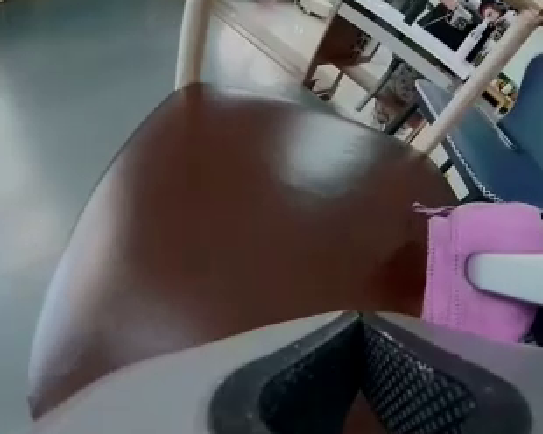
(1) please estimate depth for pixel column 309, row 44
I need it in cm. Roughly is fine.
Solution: 212 centimetres, roughly.
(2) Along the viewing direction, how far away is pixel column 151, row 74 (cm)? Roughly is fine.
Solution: The camera is 97 centimetres from pixel column 151, row 74.
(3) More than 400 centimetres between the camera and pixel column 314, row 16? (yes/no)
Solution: No
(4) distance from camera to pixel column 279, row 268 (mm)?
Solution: The camera is 190 millimetres from pixel column 279, row 268.
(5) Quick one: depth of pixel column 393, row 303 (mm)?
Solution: Looks like 193 millimetres.
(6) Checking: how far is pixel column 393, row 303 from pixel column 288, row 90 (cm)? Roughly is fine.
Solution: Around 113 centimetres, point to point.
